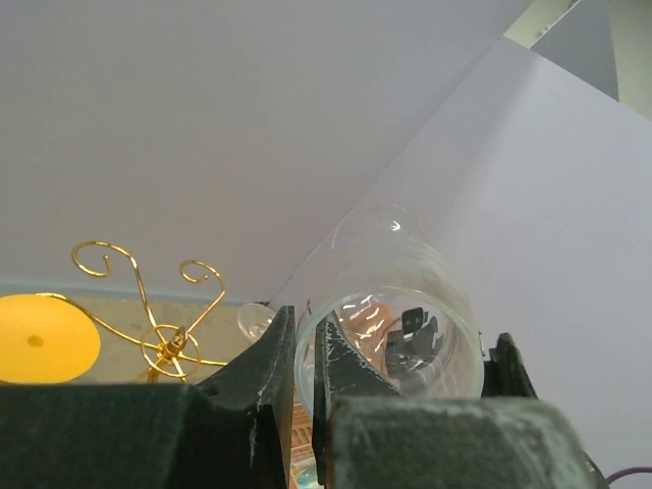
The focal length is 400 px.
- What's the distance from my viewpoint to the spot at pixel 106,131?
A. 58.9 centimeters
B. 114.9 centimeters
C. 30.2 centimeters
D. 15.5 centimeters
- A. 58.9 centimeters
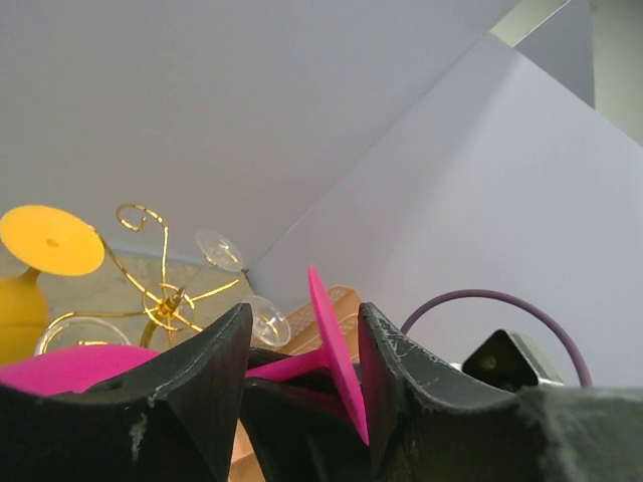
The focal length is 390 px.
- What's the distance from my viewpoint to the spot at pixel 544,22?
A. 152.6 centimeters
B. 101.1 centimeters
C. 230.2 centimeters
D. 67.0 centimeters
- B. 101.1 centimeters
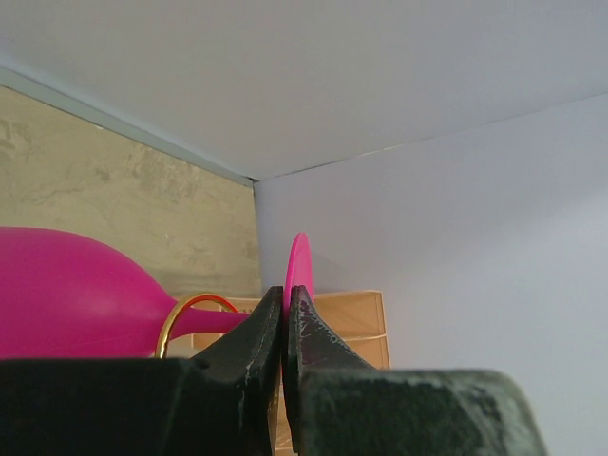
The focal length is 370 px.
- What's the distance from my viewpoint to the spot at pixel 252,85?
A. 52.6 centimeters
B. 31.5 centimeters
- A. 52.6 centimeters
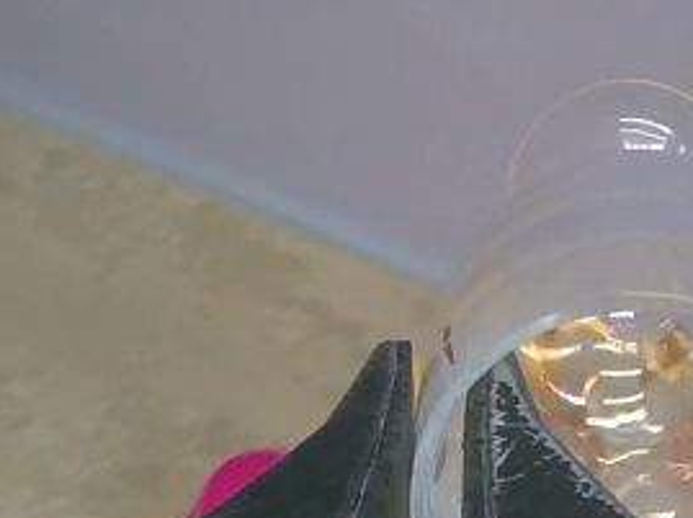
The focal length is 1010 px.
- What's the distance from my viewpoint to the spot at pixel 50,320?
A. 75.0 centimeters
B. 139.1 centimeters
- A. 75.0 centimeters
